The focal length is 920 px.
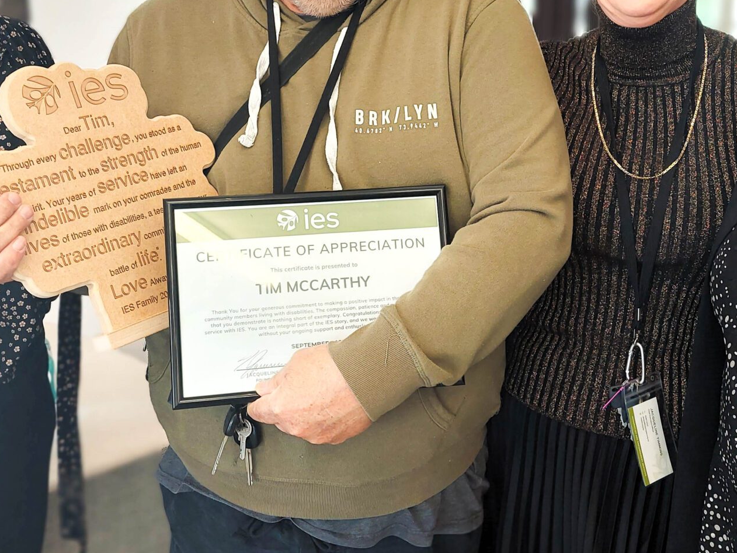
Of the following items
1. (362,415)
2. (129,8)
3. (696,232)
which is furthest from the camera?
(129,8)

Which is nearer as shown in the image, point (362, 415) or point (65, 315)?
point (362, 415)

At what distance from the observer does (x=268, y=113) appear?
1288 mm

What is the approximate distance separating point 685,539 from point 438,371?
53 cm

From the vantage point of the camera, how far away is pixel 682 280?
1.42 m

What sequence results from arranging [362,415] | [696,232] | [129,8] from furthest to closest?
[129,8]
[696,232]
[362,415]

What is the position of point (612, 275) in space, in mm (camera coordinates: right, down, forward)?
(386, -3, 1447)

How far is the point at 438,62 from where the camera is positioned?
1256 mm

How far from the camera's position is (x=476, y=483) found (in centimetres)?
148

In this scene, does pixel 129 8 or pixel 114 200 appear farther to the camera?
pixel 129 8

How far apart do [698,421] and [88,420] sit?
1293 millimetres

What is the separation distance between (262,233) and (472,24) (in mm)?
420

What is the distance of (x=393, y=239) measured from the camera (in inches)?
48.1

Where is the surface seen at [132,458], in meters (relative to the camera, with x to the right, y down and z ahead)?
(-0.48, 0.36, 1.91)

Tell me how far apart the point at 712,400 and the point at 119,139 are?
0.92 meters

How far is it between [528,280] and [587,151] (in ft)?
1.20

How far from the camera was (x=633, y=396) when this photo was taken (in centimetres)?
140

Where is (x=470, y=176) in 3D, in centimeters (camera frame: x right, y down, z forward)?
(14, -14, 127)

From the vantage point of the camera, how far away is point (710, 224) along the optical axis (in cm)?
138

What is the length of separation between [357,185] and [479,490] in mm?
547

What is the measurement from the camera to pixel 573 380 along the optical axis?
4.82 ft

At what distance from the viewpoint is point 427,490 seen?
1.36 m
